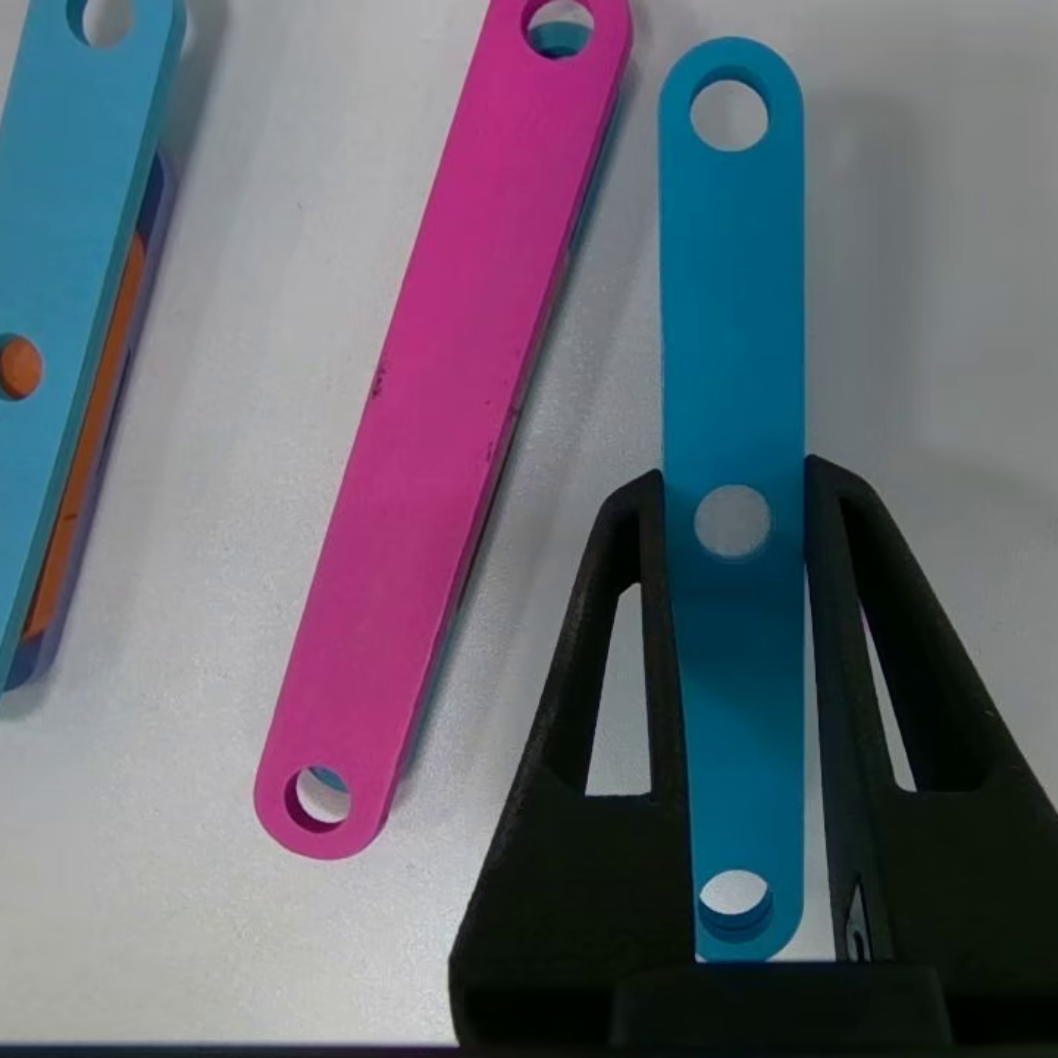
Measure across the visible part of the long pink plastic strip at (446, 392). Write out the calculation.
Actual span ≈ 11.6 cm
Opposite edges: (304, 854), (550, 59)
Span in pixels = √((550 - 304)² + (854 - 59)²) = 832 px
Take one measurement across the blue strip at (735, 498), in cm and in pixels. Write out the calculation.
Actual span ≈ 1.8 cm
Opposite edges: (667, 500), (801, 498)
Span in pixels = √((801 - 667)² + (500 - 498)²) = 134 px
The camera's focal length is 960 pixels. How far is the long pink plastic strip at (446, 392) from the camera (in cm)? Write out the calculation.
Distance from the camera = focal length × actual span / span in pixels = 960 × 11.6 / 832 = 13.4 cm
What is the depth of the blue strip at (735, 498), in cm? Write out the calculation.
Distance from the camera = focal length × actual span / span in pixels = 960 × 1.8 / 134 = 12.9 cm
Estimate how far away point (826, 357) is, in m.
0.139
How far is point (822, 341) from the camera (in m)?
0.139
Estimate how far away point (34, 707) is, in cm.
15.0
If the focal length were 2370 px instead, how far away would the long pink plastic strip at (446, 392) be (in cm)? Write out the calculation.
Distance from the camera = focal length × actual span / span in pixels = 2370 × 11.6 / 832 = 33.0 cm
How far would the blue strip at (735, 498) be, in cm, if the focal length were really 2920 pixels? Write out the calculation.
Distance from the camera = focal length × actual span / span in pixels = 2920 × 1.8 / 134 = 39.2 cm
